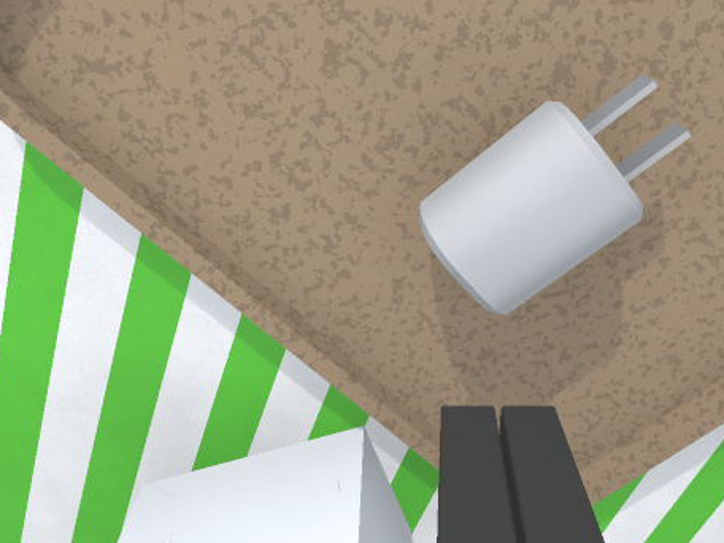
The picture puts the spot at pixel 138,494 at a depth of 18.9 centimetres.
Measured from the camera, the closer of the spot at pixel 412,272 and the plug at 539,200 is the plug at 539,200.
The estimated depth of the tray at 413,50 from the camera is 12.9 centimetres.
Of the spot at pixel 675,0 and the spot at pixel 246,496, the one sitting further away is the spot at pixel 246,496.
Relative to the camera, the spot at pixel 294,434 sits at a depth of 18.3 centimetres.
